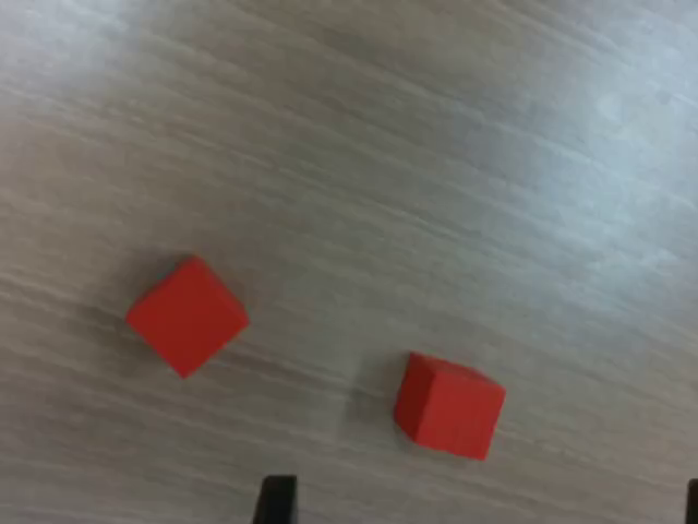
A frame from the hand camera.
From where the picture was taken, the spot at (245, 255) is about 220 mm away.
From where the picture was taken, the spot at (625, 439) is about 257 mm away.
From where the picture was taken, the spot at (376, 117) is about 223 mm away.
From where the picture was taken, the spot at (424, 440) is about 212 mm away.
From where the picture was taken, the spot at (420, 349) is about 236 mm away.
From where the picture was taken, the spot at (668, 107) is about 245 mm away.
